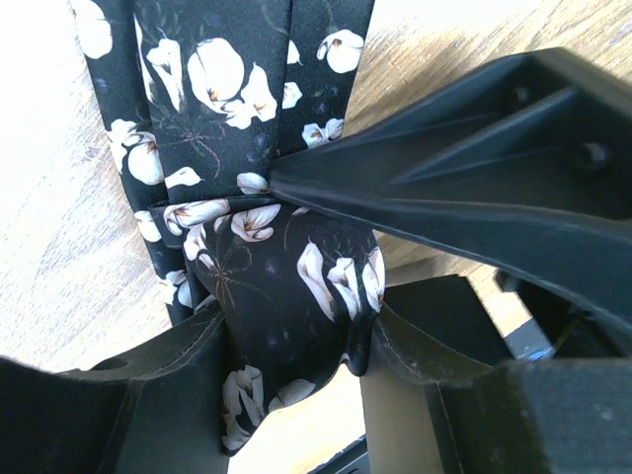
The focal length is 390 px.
If I'm looking through this camera, how far away is the surface at 443,298? (Unit: metres) Roughly is fine. Tell me briefly.
Answer:
Around 0.16 m.
How far back from the lens is the surface at 260,264? (Unit: metres) Roughly is fine. Tell me briefly.
Answer:
Close to 0.10 m.
Now find how far the surface at 260,264 is from the surface at 340,357. (Unit: metres) Roughly is fine. Tell me briefly.
Answer:
Just about 0.03 m.
depth from camera for the surface at 340,357
(Unit: metres) Roughly is fine. Tell me briefly.
Answer:
It's 0.11 m away.
Guess how far the surface at 206,277 is from the lens. (Unit: metres) Roughly is fine. Tell me briefly.
Answer:
That's 0.11 m.
The surface at 443,298 and the surface at 431,162: distance? (Unit: metres) Roughly is fine. Tell me briefly.
Answer:
Somewhere around 0.08 m.
Can you tell if the surface at 431,162 is more than 0.23 m away from the camera? Answer yes or no.
Answer:
No
